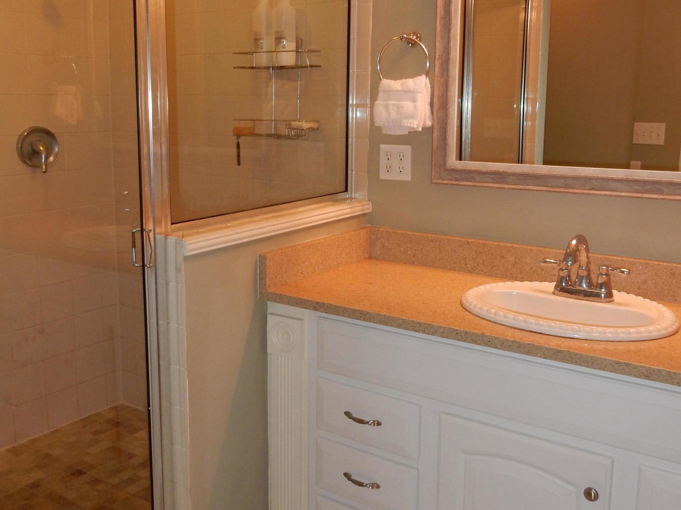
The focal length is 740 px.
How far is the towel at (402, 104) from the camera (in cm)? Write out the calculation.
Edge pixels: (402, 79), (402, 135)
Real size ~ 17.6 cm
Size in the image = 135 - 79 = 56 px
Depth = focal length * real size / size in the image = 740 * 17.6 / 56 = 232.6 cm
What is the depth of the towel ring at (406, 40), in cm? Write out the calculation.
Edge pixels: (376, 58), (430, 58)
Real size ~ 16.6 cm
Size in the image = 430 - 376 = 54 px
Depth = focal length * real size / size in the image = 740 * 16.6 / 54 = 227.5 cm
